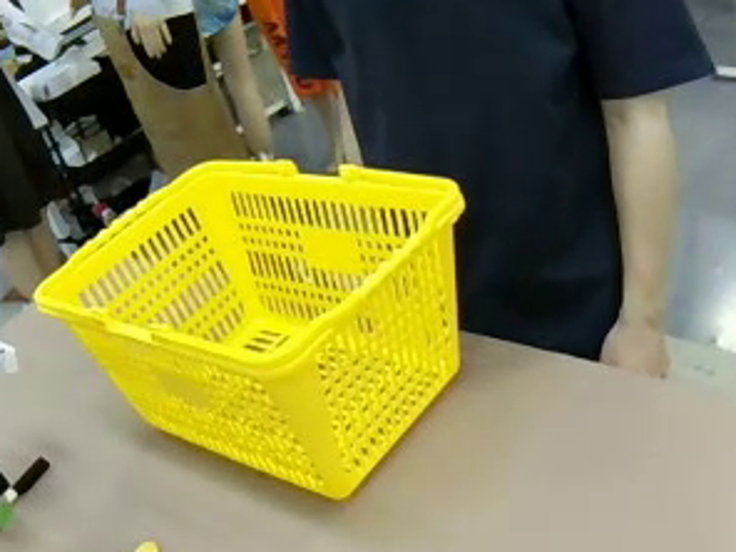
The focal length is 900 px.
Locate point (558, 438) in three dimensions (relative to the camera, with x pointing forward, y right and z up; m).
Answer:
(0.742, 0.162, -0.135)

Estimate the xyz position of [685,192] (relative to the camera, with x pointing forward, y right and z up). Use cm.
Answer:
(277.5, 101.3, 28.4)

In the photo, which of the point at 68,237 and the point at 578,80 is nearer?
the point at 578,80

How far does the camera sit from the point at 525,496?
0.697 metres

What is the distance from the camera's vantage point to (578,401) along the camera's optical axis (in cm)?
77.2

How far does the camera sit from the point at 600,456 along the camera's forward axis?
2.334ft

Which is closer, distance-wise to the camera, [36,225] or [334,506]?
[334,506]

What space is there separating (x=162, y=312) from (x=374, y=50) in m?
0.345

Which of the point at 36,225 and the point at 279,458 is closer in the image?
the point at 279,458

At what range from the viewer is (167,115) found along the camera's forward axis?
2.341 metres

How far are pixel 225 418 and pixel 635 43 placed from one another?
49.7 cm

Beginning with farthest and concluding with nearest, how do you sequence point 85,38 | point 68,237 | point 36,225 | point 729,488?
point 68,237 → point 85,38 → point 36,225 → point 729,488

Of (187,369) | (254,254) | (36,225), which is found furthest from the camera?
(36,225)

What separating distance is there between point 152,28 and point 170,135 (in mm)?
339

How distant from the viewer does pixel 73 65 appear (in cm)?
303.7

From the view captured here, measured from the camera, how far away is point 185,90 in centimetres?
228.6

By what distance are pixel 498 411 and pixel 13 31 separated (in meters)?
2.177

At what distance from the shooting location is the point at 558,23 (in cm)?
80.0

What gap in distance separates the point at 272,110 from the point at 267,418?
10.234ft

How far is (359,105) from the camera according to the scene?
3.212 ft

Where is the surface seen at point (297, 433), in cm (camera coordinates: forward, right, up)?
(68.4, -5.4, -12.1)

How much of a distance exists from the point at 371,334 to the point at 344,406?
0.060 metres

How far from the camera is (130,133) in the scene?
3320 mm
